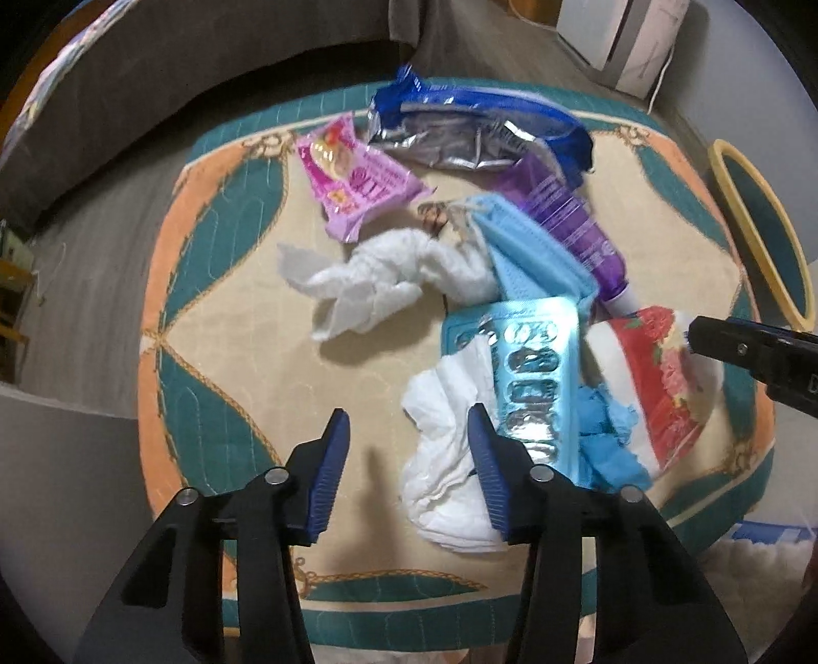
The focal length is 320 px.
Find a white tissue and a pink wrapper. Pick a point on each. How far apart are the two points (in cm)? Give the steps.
White tissue: at (379, 282), depth: about 14.0 cm
Pink wrapper: at (356, 183), depth: about 17.0 cm
Difference in the image plane: about 7.0 cm
Depth difference = 17.0 - 14.0 = 3.0 cm
Total distance = sqrt(difference in the image plane^2 + depth difference^2) = sqrt(7.0^2 + 3.0^2) = 7.6 cm
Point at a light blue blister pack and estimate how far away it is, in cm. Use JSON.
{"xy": [532, 335], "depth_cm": 13.4}
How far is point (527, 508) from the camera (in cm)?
6.7
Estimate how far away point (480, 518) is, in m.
0.109
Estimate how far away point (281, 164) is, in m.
0.195
